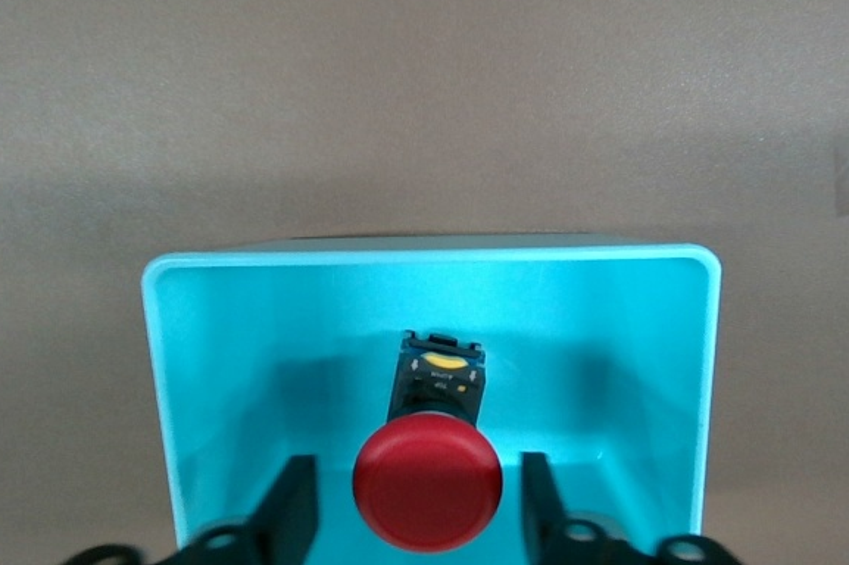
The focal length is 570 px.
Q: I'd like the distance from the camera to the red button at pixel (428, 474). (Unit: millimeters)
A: 140 mm
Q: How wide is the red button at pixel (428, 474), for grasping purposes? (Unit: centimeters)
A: 3.7 cm
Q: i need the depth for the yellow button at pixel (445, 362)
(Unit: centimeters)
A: 17.5 cm
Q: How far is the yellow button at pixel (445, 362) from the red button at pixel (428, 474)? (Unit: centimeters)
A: 4.2 cm
